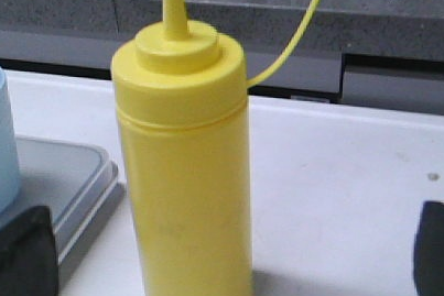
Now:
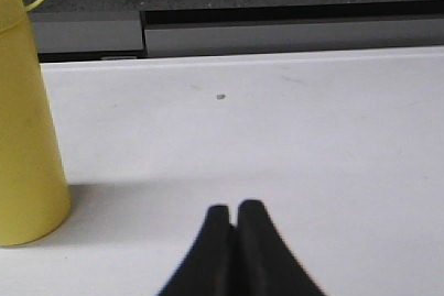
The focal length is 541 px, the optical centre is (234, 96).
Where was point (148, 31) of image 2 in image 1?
[348, 73]
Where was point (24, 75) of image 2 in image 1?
[234, 169]
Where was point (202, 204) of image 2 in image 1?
out of view
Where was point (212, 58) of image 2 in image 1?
[421, 117]
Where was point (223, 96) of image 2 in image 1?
[436, 176]
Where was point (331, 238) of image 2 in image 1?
out of view
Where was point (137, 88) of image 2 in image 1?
[330, 144]
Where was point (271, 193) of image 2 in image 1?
out of view
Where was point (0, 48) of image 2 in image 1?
[213, 140]
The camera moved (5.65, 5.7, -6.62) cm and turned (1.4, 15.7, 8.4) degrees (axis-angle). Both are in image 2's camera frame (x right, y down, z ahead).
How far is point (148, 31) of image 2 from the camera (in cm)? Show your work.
Match in image 1: (348, 73)
Lens distortion: small
With the camera's turn undone = (348, 73) rotated by (-1.4, -15.7, -8.4) degrees = (195, 81)
Shift in y = 81 - 31 = 50 px
Pixels from centre = 81 - 96 = -15 px
Depth = (focal length * move down - pixels from centre * move ahead) / shift = (541 * 5.7 - (-15) * (-6.62)) / 50 = (3083.7 - 99.3) / 50 = 2984.4 / 50 = 59.7 cm
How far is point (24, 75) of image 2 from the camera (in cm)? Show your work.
Match in image 1: (234, 169)
Lens distortion: small
With the camera's turn undone = (234, 169) rotated by (-1.4, -15.7, -8.4) degrees = (95, 196)
Shift in y = 196 - 75 = 121 px
Pixels from centre = 196 - 96 = 100 px
Depth = (focal length * move down - pixels from centre * move ahead) / shift = (541 * 5.7 - 100 * (-6.62)) / 121 = (3083.7 - (-662)) / 121 = 3745.7 / 121 = 31.0 cm
